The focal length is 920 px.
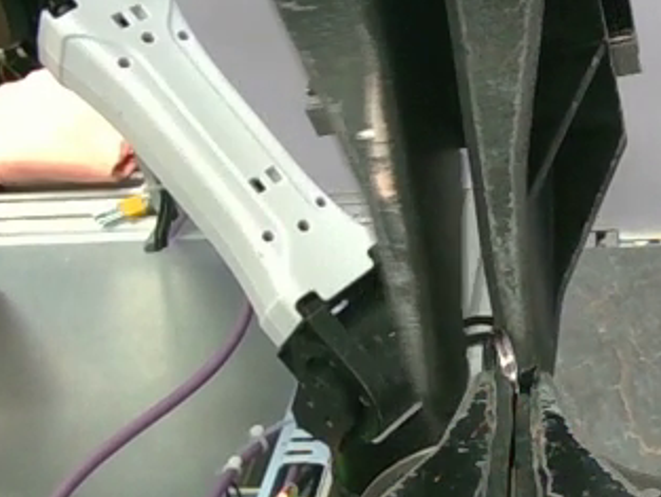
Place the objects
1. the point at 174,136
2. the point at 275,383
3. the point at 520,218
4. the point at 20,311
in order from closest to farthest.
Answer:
the point at 520,218, the point at 174,136, the point at 275,383, the point at 20,311

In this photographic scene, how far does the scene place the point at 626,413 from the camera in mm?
543

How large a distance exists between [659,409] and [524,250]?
1.437 feet

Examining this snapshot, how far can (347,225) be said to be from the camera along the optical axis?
1.550 feet

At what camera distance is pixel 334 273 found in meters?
0.460

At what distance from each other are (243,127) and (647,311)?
1.031 ft

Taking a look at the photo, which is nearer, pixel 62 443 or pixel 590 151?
pixel 590 151

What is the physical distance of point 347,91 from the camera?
160mm

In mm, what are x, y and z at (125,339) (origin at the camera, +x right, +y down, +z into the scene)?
(-145, 68, 721)

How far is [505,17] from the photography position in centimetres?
14.8

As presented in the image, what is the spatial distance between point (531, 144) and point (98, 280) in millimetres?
667

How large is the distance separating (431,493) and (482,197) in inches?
2.83

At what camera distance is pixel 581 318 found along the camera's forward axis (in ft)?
2.050

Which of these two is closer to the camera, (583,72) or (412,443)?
(583,72)

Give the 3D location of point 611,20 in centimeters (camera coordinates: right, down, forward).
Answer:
(6.2, -5.0, 19.5)

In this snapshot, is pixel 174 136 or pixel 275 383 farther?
pixel 275 383

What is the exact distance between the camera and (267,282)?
45.6 cm

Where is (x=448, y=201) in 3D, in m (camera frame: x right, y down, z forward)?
(0.023, -0.009, 0.172)

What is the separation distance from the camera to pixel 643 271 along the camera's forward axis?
648 mm

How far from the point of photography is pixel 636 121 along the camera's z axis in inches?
27.93

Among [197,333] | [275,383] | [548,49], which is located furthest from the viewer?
[197,333]

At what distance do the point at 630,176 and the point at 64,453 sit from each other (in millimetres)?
475

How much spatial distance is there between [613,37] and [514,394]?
103 mm
